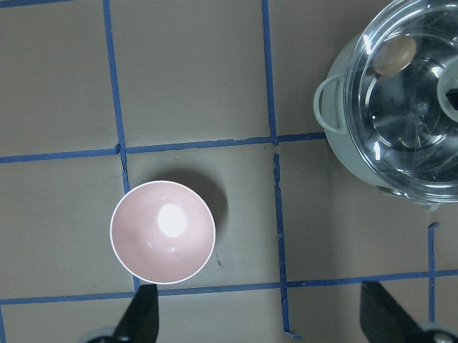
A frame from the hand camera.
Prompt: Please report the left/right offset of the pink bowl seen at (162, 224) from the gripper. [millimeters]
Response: 124 millimeters left

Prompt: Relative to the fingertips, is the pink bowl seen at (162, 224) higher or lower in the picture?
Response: higher

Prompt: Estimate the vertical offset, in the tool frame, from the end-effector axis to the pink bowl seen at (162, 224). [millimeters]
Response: 67 millimeters down

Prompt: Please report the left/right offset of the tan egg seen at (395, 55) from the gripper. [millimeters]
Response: 197 millimeters right

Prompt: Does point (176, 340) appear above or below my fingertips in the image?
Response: below

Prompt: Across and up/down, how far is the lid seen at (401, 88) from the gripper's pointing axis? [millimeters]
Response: 225 millimeters right and 140 millimeters up

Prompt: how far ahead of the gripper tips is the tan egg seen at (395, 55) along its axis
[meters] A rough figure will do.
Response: 0.29 meters

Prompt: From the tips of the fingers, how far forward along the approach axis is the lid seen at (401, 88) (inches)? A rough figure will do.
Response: 13 inches

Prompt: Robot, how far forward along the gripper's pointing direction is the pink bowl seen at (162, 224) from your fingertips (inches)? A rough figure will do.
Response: 14 inches

